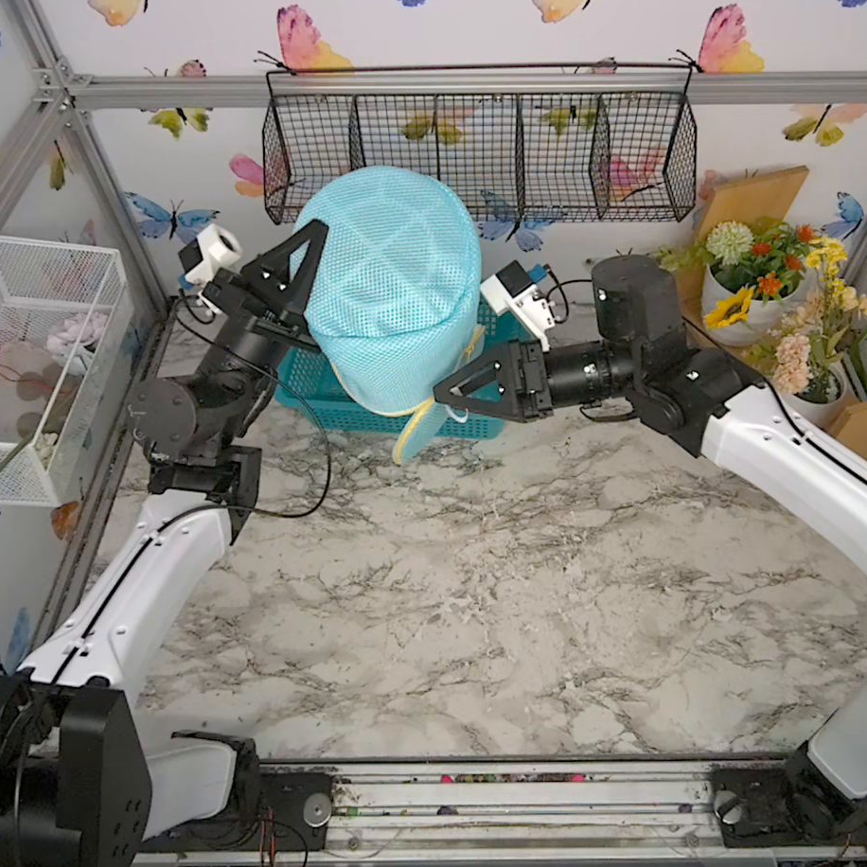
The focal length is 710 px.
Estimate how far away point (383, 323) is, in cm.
58.3
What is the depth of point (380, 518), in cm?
97.8
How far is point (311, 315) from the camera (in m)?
0.590
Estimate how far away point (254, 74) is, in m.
0.947
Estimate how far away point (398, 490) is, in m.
1.006
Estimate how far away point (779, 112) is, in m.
1.009
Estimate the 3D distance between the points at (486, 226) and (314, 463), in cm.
45.9
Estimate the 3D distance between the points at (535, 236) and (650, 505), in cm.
46.3
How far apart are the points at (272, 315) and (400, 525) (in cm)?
45.7
